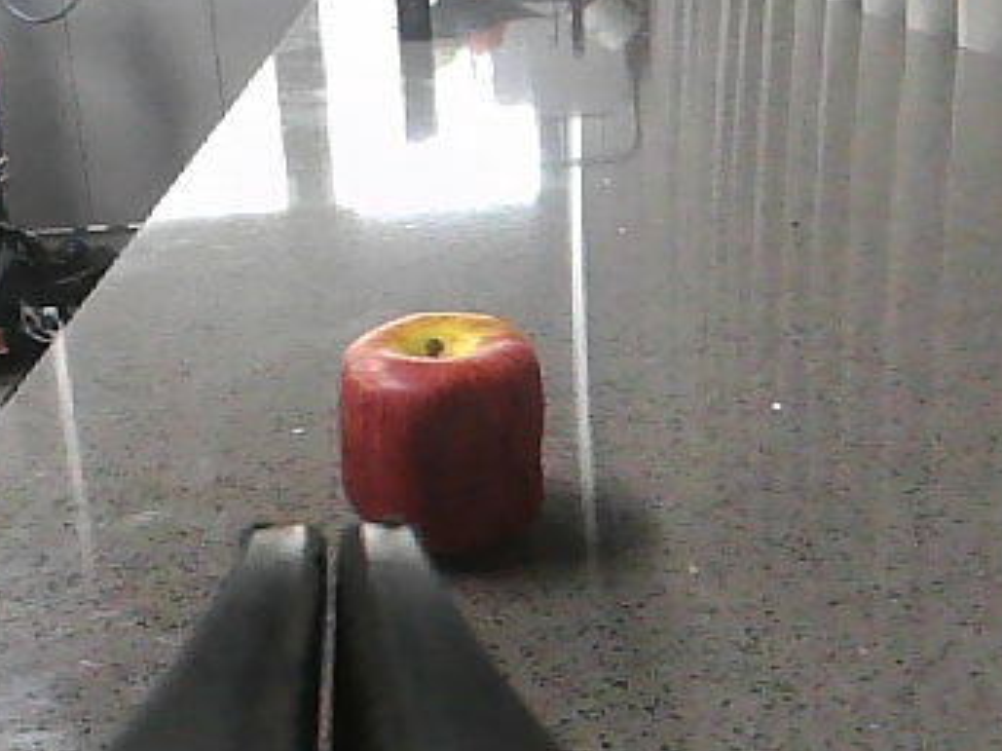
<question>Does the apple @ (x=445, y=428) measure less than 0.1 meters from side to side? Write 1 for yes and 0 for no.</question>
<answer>1</answer>
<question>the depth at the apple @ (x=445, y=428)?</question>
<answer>Depth: 16.0 inches.</answer>
